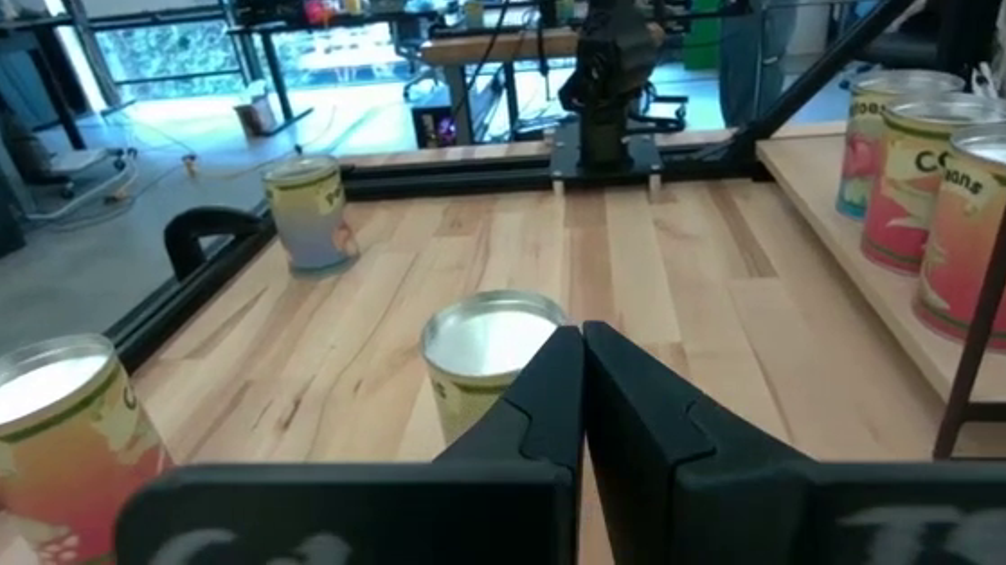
In the frame, the mid-table can @ (924,121) relative to the silver-topped can @ (485,337) is on the right.
Judged by distance to the camera, the blue-labelled can @ (299,179) versus the silver-topped can @ (485,337) is farther.
To reach the blue-labelled can @ (299,179), the mid-table can @ (924,121) would have to move horizontally in the image, toward the left.
toward the blue-labelled can @ (299,179), the camera-relative depth direction for the mid-table can @ (924,121): farther
For the blue-labelled can @ (299,179) versus the silver-topped can @ (485,337) in the camera frame, the vertical direction is up.
